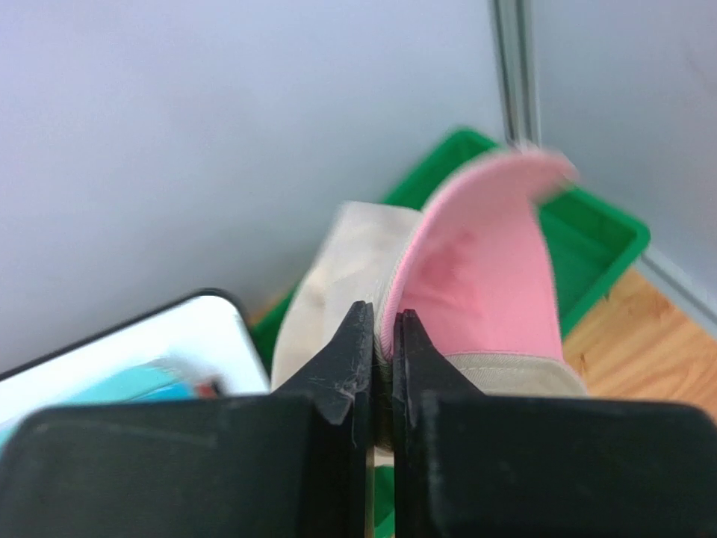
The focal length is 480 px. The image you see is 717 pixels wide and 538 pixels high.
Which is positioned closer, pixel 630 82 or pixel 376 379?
pixel 376 379

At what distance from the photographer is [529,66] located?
49.4 cm

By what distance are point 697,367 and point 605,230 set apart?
0.15 metres

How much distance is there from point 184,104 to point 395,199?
25.6 cm

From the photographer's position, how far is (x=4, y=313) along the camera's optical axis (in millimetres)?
439

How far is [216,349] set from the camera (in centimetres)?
38.2

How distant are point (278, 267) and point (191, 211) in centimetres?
13.7

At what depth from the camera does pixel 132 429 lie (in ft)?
0.11

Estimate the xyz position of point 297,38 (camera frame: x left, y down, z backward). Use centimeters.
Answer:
(4.9, -18.6, -39.1)

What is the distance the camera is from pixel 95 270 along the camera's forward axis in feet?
1.48

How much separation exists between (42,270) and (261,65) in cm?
25.7

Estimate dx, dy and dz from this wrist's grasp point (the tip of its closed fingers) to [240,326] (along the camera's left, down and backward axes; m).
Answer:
(0.100, 0.028, -0.231)

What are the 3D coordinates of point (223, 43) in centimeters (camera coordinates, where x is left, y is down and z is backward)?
(10.1, -17.0, -36.7)

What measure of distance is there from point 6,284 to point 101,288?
0.07 m

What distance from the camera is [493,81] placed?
0.53m

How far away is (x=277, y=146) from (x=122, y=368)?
229mm

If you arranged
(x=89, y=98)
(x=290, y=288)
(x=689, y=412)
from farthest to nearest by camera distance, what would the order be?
1. (x=290, y=288)
2. (x=89, y=98)
3. (x=689, y=412)

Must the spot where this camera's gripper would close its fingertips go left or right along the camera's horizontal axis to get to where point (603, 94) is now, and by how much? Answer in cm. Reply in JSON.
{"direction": "right", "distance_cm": 21.3}

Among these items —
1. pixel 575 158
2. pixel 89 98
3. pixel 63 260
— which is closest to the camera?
pixel 89 98

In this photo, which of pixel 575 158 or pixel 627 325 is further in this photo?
pixel 575 158

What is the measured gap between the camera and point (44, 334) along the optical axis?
474mm

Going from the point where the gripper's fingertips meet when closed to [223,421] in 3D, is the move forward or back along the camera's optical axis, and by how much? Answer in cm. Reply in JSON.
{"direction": "back", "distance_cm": 11.5}

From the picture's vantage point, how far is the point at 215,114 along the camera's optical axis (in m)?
0.40

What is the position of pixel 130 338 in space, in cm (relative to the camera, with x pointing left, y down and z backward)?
(17.8, 5.5, -38.8)

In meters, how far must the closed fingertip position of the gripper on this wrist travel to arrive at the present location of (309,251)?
0.43

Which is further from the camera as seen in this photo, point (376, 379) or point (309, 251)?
point (309, 251)

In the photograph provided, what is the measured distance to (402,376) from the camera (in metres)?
0.09
